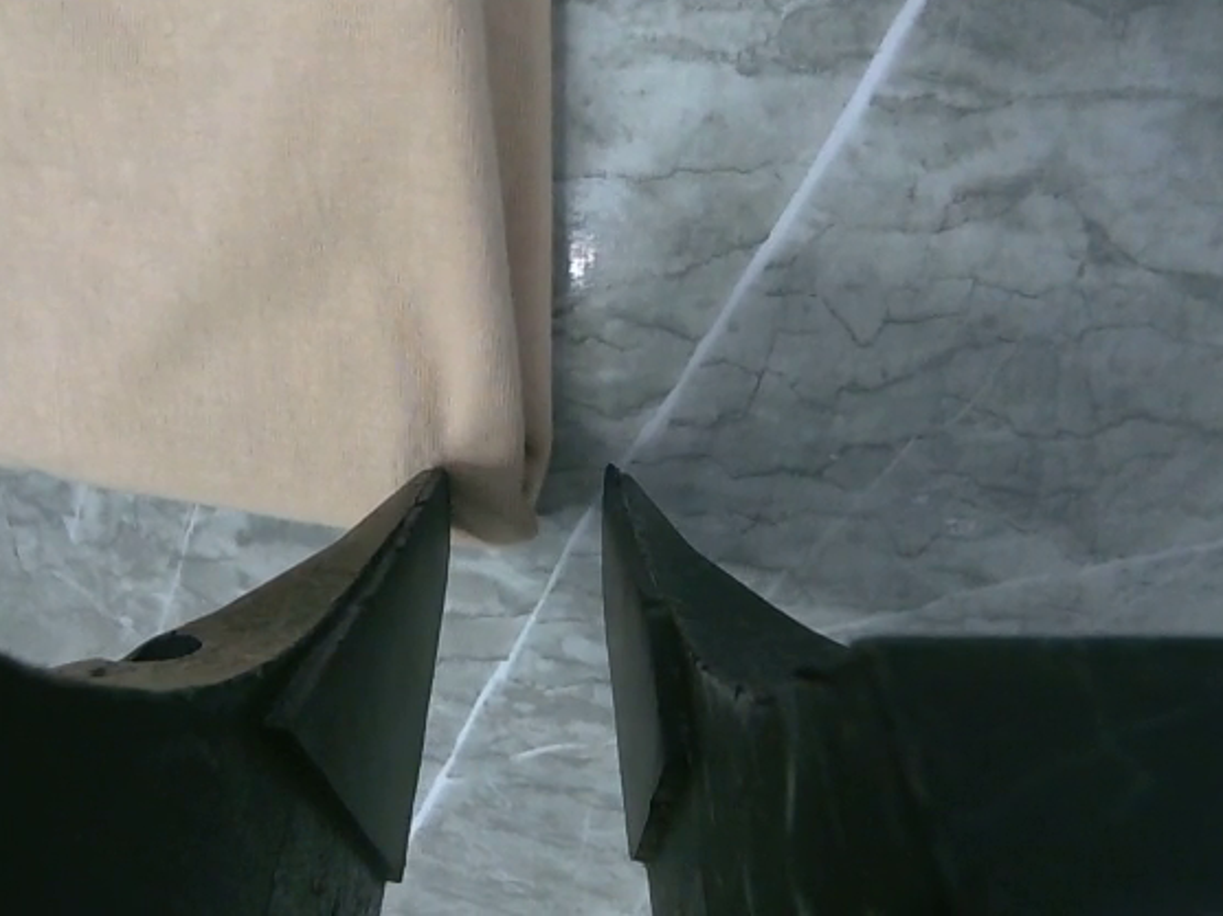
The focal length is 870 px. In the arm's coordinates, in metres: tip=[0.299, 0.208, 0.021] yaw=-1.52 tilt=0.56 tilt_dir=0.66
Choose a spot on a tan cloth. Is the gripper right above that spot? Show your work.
Tan cloth: at (192, 170)
Spot straight below the gripper: (523, 490)
Offset right in the picture ~ -0.056 m
Offset up in the picture ~ 0.052 m
Picture right, in the arm's axes = (cos(yaw), sin(yaw)) = (cos(-1.52), sin(-1.52)) = (0.051, -0.999)
Picture up, in the arm's axes = (-sin(yaw), cos(yaw)) = (0.999, 0.051)
Move = offset right * picture right + offset up * picture up = -0.056 * (0.051, -0.999) + 0.052 * (0.999, 0.051) = (0.049, 0.059) m
New position = tip + move = (0.299, 0.208) + (0.049, 0.059) = (0.348, 0.267) m
Distance to move = sqrt(0.049**2 + 0.059**2) = 0.077 m
Lined up (within 0.02 m)? 0.077 >= 0.02, so no
